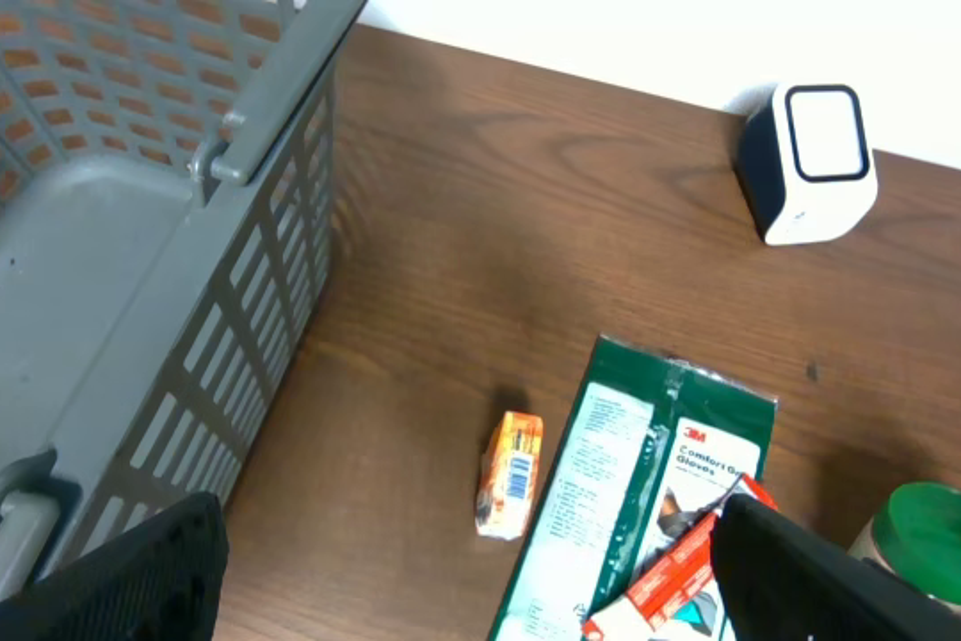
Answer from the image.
Prompt: Want the green-lidded container seen at (936, 536) closer to the image centre? Push it from which side, right or left?
Response: Right

Prompt: To tow the green-lidded container seen at (936, 536) toward the nearer side edge of the picture, do you pull it left?
Response: No

